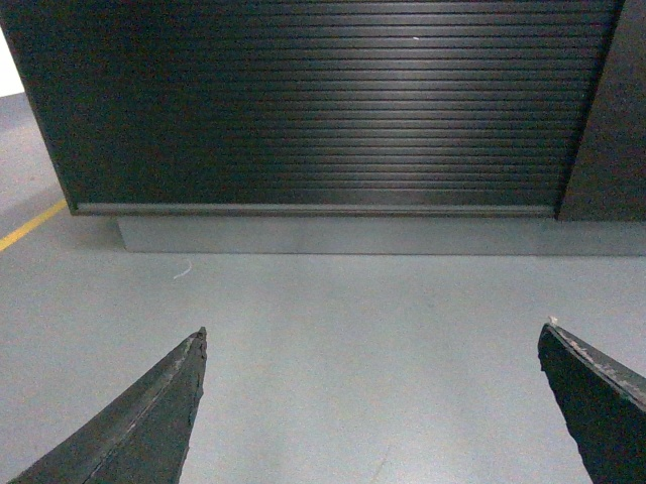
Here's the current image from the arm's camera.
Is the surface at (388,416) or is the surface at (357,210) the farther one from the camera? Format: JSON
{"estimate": "surface at (357,210)"}
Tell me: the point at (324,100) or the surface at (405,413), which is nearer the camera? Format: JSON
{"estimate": "surface at (405,413)"}
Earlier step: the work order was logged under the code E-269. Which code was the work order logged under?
It was logged under E-269.
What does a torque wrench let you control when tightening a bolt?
How much turning force is applied
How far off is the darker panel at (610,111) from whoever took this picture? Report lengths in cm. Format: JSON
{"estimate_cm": 90.1}
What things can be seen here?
A dark ribbed panel with dark sides, a grey strip beneath it, a plain grey floor, part of a yellow line, and two dark gripper fingers.
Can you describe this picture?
Two dark gripper fingers reach in over a bare grey floor towards a wide black surface with horizontal ridges, with a bit of yellow line off to the left.
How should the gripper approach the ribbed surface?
Move in slowly and touch it lightly so the fingers don't scrape or catch on the ridges.
